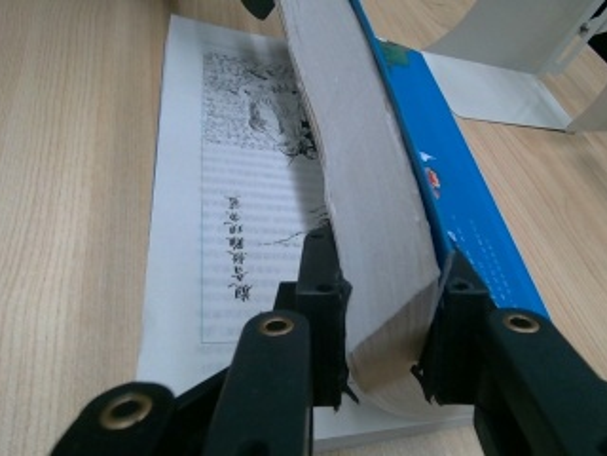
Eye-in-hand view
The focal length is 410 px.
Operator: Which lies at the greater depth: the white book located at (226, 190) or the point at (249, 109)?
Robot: point at (249, 109)
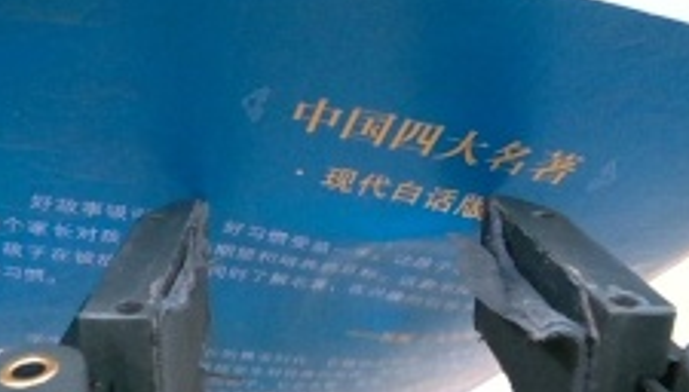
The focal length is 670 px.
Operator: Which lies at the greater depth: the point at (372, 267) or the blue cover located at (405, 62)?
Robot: point at (372, 267)
